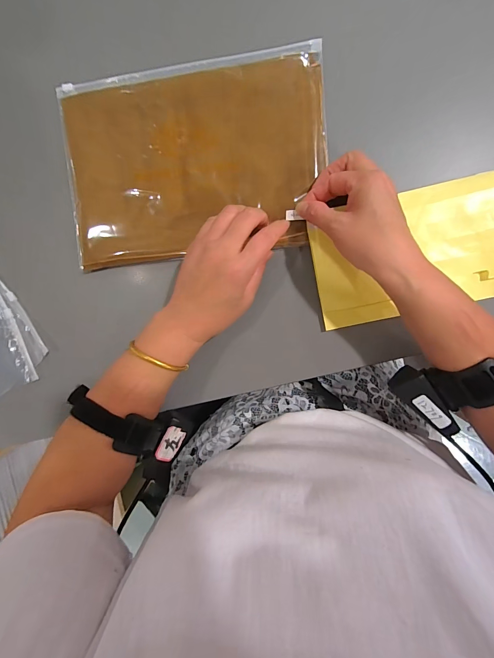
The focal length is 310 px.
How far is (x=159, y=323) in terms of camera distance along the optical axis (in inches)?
12.25

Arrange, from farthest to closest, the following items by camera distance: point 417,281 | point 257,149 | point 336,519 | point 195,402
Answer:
point 195,402
point 257,149
point 417,281
point 336,519

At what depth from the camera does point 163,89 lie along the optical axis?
0.33m

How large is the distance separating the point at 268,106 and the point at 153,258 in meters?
0.20

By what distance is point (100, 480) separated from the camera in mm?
282

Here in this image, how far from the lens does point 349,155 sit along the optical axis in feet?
0.99

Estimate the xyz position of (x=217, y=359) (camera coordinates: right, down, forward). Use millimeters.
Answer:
(-35, 37, 373)

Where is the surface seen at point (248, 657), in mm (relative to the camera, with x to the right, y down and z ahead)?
(1, 156, 147)

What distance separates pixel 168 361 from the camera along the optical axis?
1.015 ft

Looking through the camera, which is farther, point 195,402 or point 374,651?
point 195,402

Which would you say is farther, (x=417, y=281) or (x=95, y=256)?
(x=95, y=256)

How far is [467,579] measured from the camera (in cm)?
15.2

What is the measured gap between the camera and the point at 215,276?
0.970 feet

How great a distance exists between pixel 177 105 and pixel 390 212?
0.25 meters

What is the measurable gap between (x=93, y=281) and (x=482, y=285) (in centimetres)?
46.2

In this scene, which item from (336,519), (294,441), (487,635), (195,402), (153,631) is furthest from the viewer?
(195,402)

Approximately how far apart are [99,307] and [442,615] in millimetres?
435

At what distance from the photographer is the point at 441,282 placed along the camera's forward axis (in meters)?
0.26

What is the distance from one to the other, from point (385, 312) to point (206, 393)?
0.22 metres

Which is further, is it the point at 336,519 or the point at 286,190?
the point at 286,190

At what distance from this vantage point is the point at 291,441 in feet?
0.99

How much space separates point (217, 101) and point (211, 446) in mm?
388

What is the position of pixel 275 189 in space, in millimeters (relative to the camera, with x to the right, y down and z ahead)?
(31, -152, 338)
